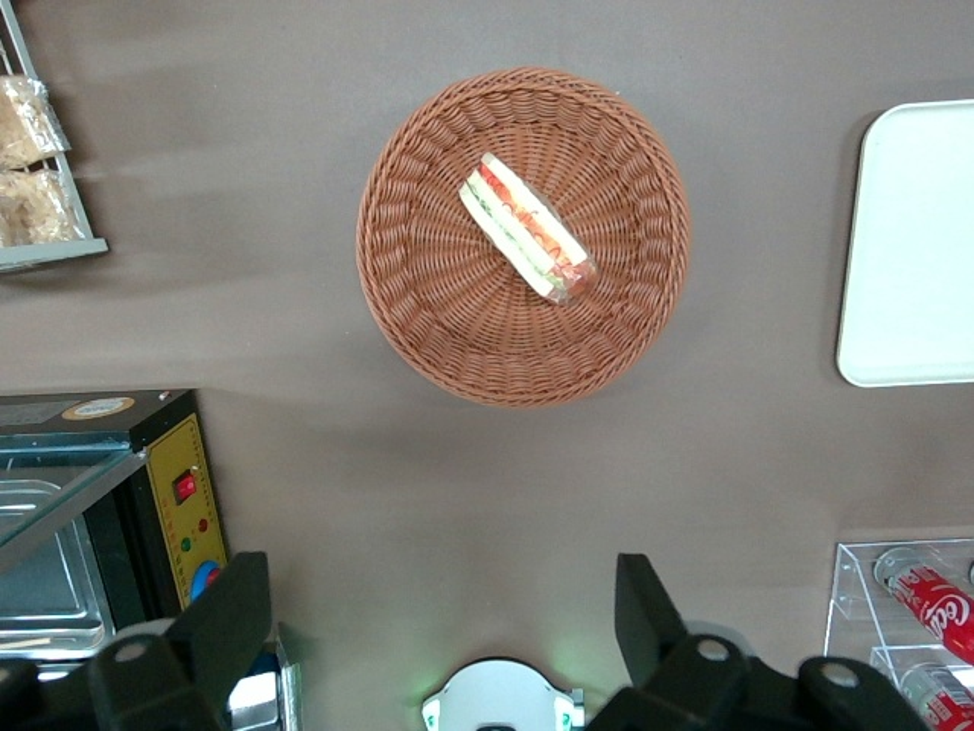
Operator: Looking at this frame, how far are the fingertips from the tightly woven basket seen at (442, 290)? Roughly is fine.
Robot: I'd put it at 44cm.
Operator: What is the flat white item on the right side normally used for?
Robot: It looks like a tray, which is normally used for carrying or serving food and other items.
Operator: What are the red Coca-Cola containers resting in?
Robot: A clear plastic rack
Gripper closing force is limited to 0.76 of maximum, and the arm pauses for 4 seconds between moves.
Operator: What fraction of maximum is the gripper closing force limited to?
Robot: 0.76 of maximum
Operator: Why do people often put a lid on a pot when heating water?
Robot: A lid traps heat and steam, so the water boils faster.
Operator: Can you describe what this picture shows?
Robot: A robot's view of a grey surface with a wrapped sandwich in a round brown wicker basket, surrounded by a white tray, a black and yellow oven-like appliance, red drinks in a clear rack and packaged food on a shelf.
